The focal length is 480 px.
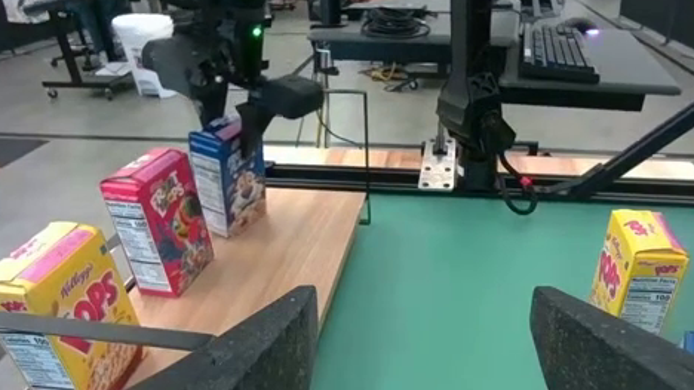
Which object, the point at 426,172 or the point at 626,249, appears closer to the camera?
the point at 626,249

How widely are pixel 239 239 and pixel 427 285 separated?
217 mm

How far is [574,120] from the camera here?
10.148ft

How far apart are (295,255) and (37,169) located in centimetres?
294.5

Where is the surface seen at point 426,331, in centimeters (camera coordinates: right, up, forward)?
(7.8, -13.3, 45.8)

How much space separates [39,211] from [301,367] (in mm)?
2828

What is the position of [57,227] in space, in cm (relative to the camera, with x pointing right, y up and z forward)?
(-19.9, -2.3, 34.4)

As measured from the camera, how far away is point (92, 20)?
398.9 centimetres

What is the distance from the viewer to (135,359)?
0.39 m

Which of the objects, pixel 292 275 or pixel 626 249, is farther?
pixel 292 275

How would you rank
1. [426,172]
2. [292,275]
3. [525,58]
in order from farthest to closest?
[525,58]
[426,172]
[292,275]

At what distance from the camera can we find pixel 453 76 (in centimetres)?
61.4

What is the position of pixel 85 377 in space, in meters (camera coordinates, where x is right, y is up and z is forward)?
(-0.179, -0.125, 0.334)

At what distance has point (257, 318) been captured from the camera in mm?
87

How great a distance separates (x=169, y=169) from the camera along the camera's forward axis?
1.463ft

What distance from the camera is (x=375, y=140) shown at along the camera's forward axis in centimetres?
302.3

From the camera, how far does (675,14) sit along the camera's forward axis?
4.43m

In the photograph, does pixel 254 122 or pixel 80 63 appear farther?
pixel 80 63

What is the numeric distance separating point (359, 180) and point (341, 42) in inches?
18.22

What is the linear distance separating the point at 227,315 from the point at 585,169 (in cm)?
56.7

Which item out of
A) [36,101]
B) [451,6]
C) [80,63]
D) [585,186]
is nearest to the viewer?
[451,6]

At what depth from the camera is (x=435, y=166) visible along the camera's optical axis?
74.0 cm

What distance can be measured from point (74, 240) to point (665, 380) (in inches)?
14.02
